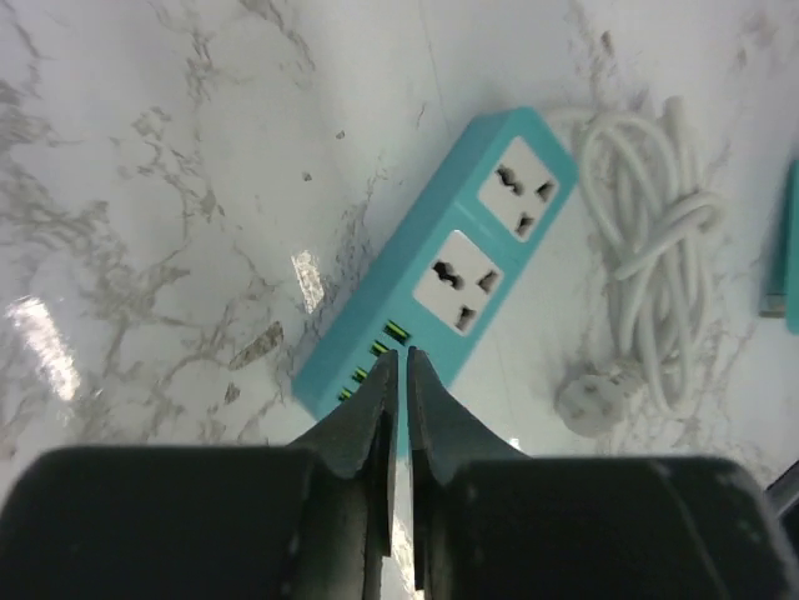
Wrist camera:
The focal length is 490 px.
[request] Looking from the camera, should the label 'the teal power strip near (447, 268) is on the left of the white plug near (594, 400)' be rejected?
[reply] no
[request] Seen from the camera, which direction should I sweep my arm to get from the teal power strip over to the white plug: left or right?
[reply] right
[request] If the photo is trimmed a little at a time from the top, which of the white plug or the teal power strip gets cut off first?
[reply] the teal power strip
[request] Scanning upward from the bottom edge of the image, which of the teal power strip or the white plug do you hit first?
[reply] the white plug
